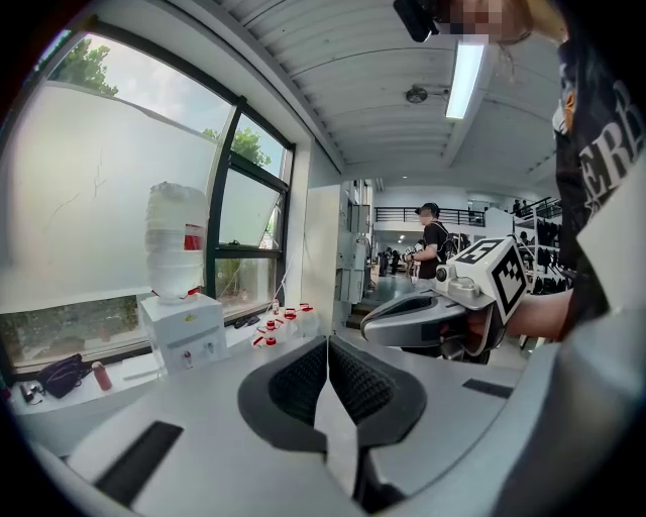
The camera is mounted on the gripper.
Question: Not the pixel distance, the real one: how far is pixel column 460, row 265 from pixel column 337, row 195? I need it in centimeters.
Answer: approx. 162 centimeters

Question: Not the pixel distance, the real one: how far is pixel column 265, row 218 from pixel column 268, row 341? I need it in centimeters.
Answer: approx. 132 centimeters

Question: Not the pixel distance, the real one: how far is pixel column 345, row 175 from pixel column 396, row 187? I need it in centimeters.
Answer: approx. 493 centimeters

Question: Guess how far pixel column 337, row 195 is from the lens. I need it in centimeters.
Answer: approx. 160 centimeters

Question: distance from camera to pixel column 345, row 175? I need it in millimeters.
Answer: approx. 2791 millimeters

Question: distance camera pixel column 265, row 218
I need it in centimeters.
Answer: approx. 167 centimeters

